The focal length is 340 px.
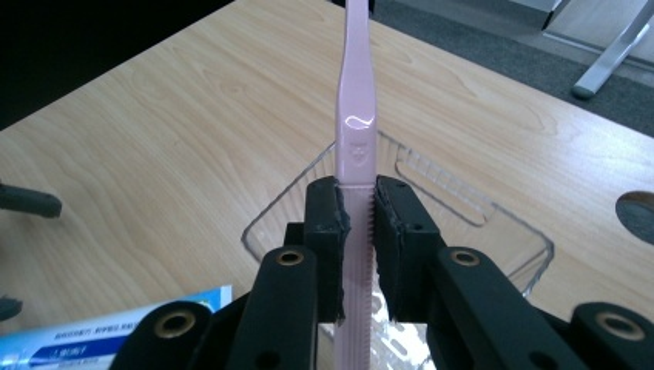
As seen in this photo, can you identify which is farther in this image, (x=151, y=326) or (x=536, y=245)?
(x=536, y=245)

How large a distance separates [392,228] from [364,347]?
0.053 meters

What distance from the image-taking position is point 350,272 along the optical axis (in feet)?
0.342

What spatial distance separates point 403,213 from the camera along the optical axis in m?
0.082

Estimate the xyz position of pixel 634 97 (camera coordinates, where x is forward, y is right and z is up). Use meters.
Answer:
(1.095, 1.013, 0.285)

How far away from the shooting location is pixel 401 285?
0.078 metres

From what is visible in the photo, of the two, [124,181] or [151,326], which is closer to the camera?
[151,326]

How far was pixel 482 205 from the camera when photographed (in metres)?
0.156

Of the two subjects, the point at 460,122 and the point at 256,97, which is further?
the point at 256,97

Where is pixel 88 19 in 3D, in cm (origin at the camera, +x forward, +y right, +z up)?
(55.0, -39.3, 27.4)

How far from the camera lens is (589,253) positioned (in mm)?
247

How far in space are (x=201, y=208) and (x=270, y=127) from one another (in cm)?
10.8

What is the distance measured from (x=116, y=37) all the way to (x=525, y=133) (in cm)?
65.7

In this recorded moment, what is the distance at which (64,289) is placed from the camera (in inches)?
10.60

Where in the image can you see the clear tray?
[463, 208]

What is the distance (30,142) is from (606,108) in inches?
56.87

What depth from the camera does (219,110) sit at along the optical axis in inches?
14.42

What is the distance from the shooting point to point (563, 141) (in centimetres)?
30.5

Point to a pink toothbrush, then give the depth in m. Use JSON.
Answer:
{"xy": [355, 154], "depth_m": 0.096}
